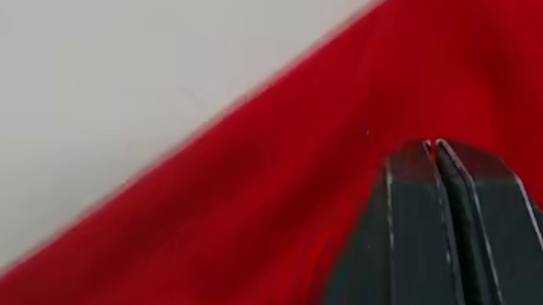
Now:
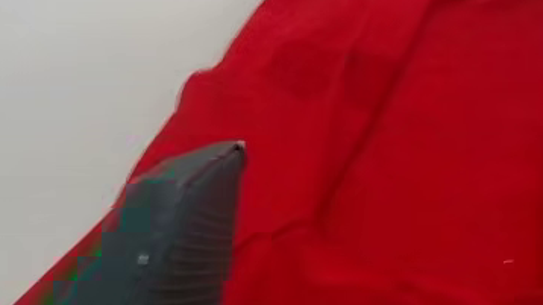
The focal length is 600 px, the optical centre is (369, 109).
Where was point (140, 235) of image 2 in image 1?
on the gripper
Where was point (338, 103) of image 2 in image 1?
out of view
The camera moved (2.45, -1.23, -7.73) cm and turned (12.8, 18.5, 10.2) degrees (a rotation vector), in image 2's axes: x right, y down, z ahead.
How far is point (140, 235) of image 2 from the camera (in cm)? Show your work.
Same point in image 1: it moves with the camera, so can't triangulate
Estimated depth ≈ 6.5 cm
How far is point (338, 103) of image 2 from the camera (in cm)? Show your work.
Same point in image 1: out of view, so can't triangulate
Estimated depth ≈ 25.1 cm
